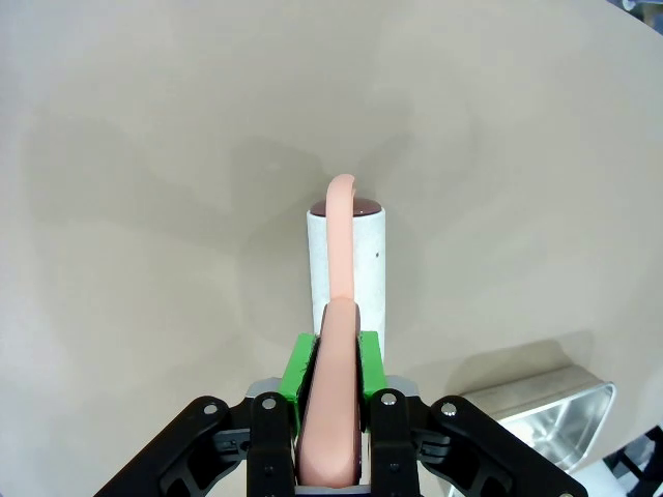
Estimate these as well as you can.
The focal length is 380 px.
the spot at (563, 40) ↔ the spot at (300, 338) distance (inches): 11.6
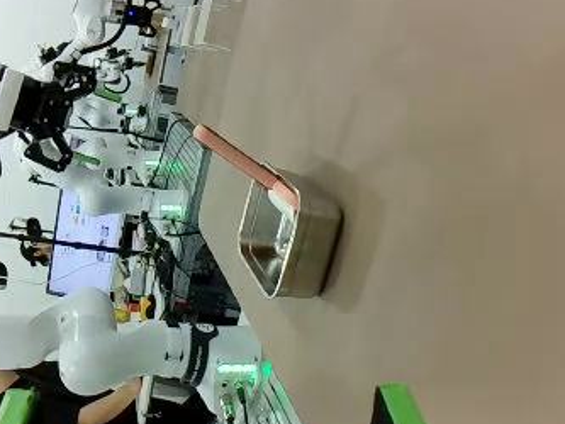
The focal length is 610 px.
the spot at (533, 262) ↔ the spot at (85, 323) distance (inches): 34.3
